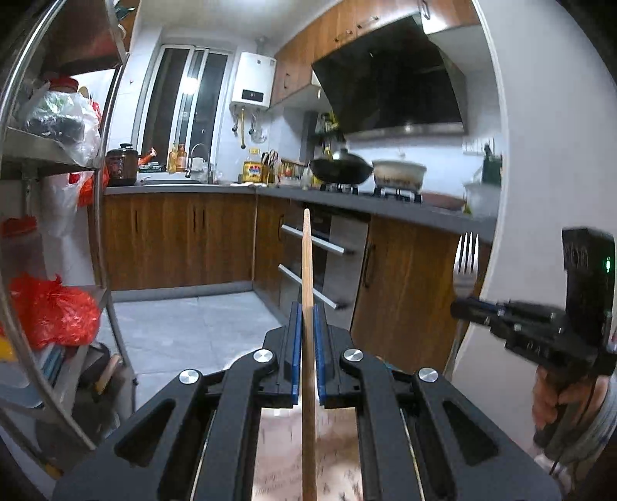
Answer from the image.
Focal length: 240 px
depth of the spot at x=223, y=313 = 1.4 m
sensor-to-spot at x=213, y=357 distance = 1.0 m
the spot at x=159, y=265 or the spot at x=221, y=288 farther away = the spot at x=221, y=288
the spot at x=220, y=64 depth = 1.7 m
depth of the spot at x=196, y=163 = 1.7 m
